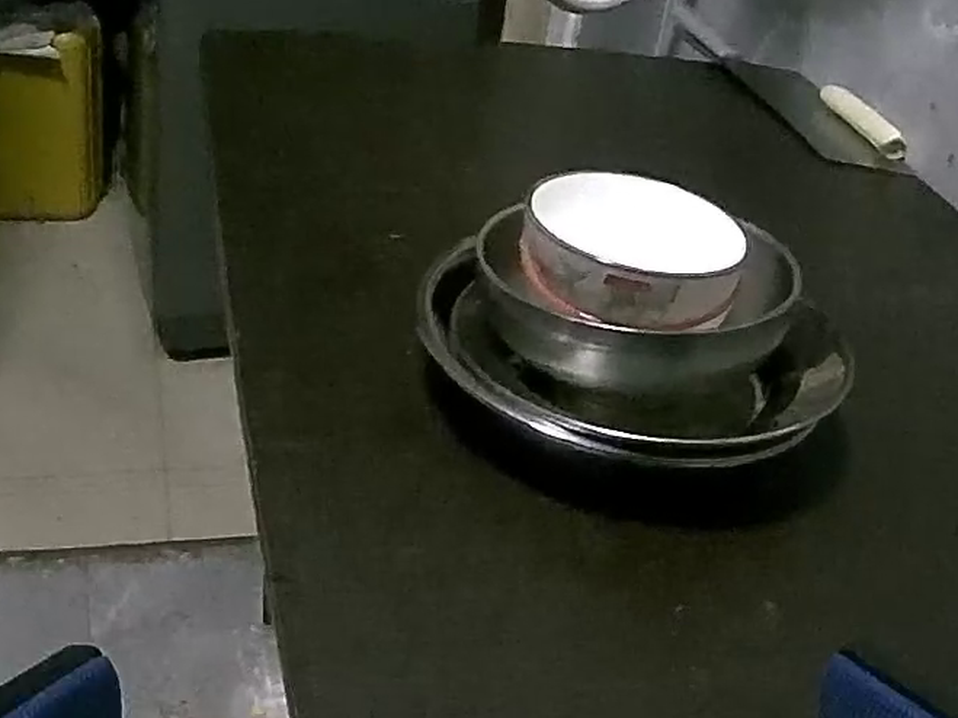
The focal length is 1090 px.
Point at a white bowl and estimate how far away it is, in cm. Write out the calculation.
Location: (615, 249)
Endpoints: (522, 230), (740, 271)
Size in pixels = √((740 - 522)² + (271 - 230)²) = 222 px
Actual size ≈ 8.2 cm
Depth = focal length × actual size / size in pixels = 1090 × 8.2 / 222 = 40.3 cm
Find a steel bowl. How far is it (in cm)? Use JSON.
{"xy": [583, 353], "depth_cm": 37.9}
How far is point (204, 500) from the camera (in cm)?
140.2
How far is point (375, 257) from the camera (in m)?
0.50
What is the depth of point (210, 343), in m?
1.62
